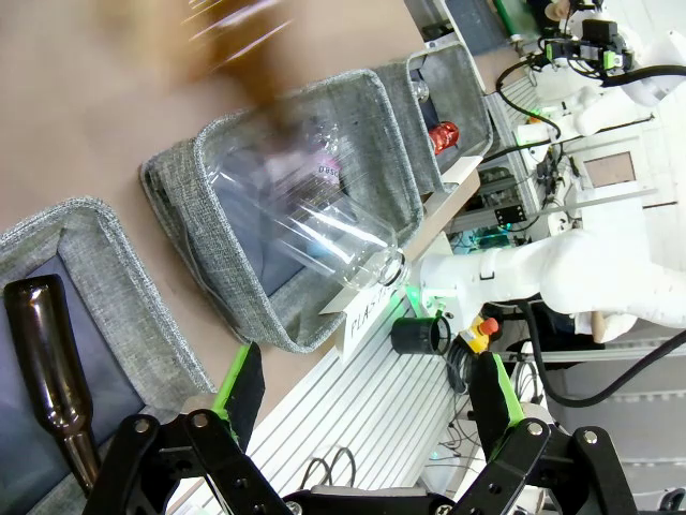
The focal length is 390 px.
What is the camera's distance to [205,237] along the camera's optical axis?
0.318 m

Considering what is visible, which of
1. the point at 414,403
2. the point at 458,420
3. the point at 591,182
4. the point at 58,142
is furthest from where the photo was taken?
the point at 591,182

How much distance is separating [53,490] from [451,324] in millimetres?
832

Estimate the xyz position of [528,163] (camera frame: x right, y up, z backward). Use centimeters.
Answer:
(89.9, 48.1, -169.2)

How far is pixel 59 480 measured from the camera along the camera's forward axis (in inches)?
9.60

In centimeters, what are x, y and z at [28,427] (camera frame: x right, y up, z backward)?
(-27.3, -14.2, -23.5)

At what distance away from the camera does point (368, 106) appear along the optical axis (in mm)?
468

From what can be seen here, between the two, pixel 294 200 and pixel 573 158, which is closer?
pixel 294 200

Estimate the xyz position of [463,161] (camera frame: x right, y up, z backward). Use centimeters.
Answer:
(22.6, 19.0, -68.7)

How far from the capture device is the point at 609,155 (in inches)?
71.68

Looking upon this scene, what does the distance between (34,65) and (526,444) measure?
457 mm

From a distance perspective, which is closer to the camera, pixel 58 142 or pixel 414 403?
pixel 58 142

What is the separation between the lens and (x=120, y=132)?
32.7 centimetres

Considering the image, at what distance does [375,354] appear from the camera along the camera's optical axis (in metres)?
0.779

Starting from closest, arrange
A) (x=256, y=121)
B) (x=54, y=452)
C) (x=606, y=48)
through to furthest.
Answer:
(x=54, y=452), (x=256, y=121), (x=606, y=48)

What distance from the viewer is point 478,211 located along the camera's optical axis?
2.060 meters

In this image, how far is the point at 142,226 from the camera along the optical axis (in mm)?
342

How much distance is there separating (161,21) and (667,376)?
3.203m

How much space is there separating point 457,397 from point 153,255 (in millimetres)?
924

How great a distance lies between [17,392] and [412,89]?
58.5 centimetres

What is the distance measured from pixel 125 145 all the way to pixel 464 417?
1.053m

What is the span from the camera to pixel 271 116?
422mm

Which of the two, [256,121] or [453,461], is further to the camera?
[453,461]
